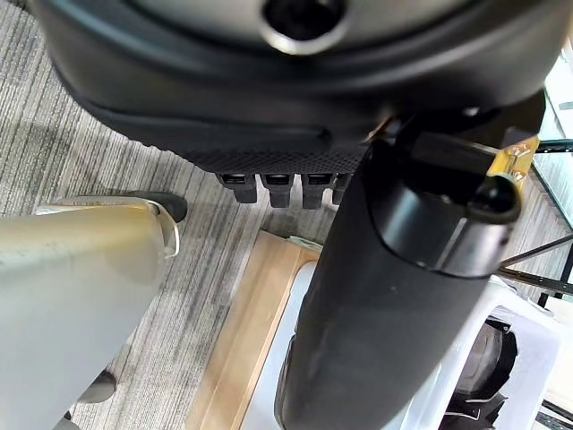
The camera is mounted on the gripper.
How far is point column 12, row 272 from where the picture was taken, in centimetres? Round it.
Approx. 11 cm
Can you estimate how far point column 227, row 158 is from point column 253, row 351, in centimetres? Round it.
Approx. 53 cm
From where this photo was taken, how far away is point column 227, row 158, in centimetres? Round it.
Approx. 9 cm
Estimate the distance between the camera and point column 335, row 164. I need it in centimetres. Round it.
Approx. 10 cm
Does point column 259, row 372 sit beyond the 100 cm mark from the camera?
No
